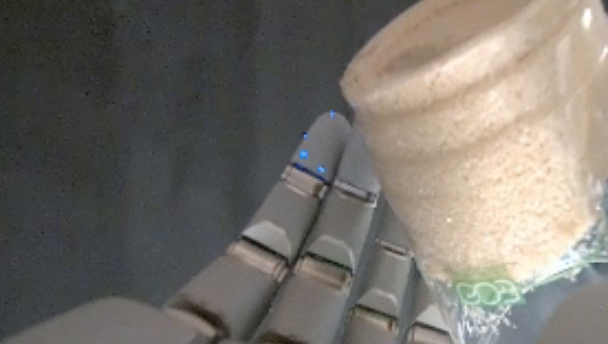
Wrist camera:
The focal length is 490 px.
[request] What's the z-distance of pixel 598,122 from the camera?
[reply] 9.0 centimetres
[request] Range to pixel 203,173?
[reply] 46.9 centimetres
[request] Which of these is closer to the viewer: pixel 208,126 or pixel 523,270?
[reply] pixel 523,270
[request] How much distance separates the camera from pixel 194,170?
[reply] 46.8 centimetres
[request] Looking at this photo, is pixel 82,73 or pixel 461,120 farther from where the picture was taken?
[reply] pixel 82,73
